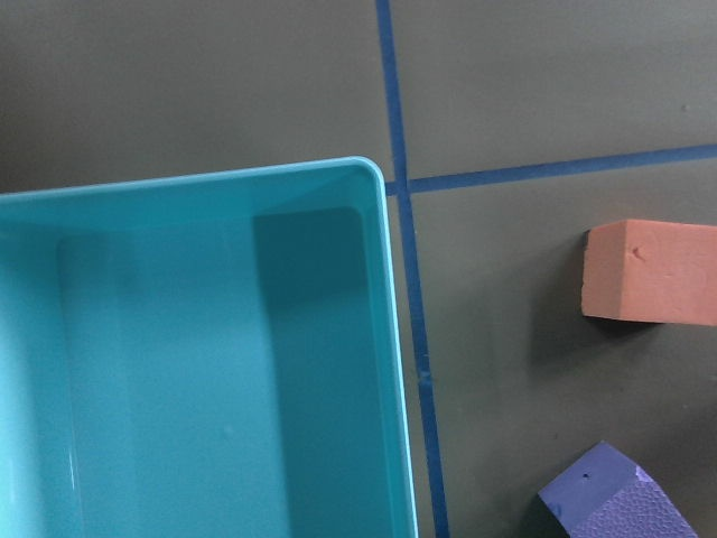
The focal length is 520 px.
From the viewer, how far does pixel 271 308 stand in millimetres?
371

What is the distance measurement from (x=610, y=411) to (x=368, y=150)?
10.01 inches

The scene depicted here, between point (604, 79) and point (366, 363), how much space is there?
0.266m

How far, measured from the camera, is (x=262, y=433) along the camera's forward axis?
37.0 cm

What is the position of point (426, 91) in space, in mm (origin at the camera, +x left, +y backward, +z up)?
(-48, -374, 130)

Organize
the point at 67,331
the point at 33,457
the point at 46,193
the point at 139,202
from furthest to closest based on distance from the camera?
1. the point at 67,331
2. the point at 33,457
3. the point at 139,202
4. the point at 46,193

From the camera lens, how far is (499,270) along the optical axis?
373 millimetres

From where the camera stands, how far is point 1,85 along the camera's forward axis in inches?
14.74

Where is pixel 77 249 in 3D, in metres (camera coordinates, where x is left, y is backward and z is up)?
(0.200, -0.371, 0.016)

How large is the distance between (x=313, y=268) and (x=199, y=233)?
0.084 metres

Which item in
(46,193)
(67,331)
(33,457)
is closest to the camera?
(46,193)

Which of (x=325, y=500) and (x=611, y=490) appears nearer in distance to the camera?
(x=611, y=490)

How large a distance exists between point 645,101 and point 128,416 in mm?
433

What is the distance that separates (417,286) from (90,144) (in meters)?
0.256

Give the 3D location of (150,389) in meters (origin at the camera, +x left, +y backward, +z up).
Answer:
(0.148, -0.370, -0.083)

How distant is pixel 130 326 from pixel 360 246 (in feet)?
0.568

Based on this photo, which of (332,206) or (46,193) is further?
(332,206)

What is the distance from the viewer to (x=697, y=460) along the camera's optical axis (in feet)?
1.216

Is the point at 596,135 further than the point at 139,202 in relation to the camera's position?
Yes

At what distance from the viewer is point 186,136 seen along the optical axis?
0.374 meters

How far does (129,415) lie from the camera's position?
37.0 cm

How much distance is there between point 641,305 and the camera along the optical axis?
0.315 metres

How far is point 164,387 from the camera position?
370 millimetres
